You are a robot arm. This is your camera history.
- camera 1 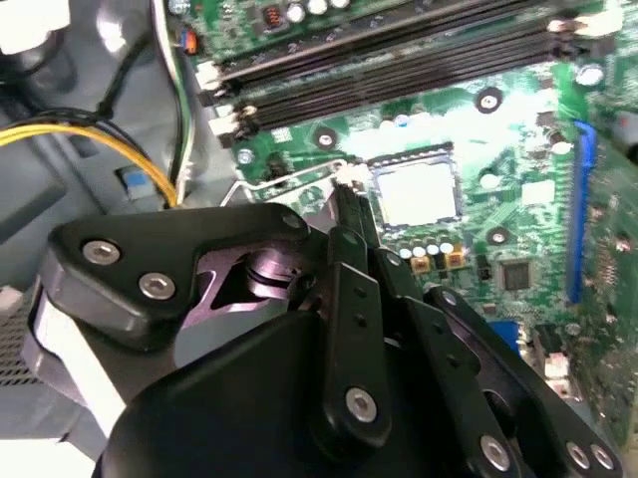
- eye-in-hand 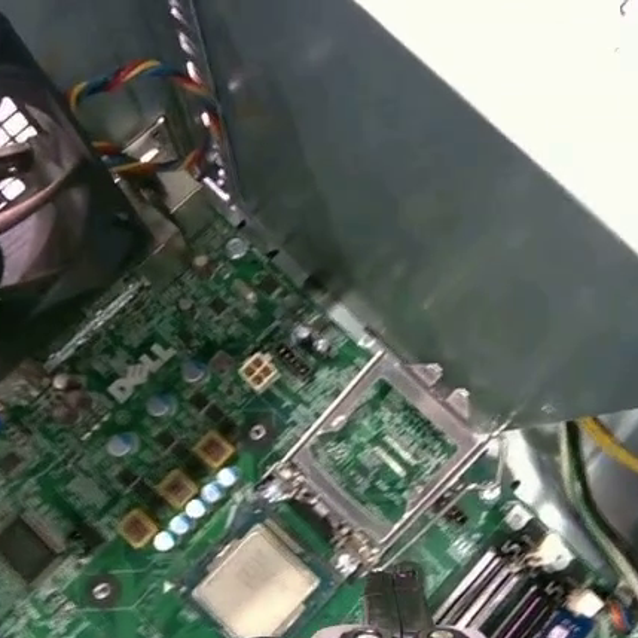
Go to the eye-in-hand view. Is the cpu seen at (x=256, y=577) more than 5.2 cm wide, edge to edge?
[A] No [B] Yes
A
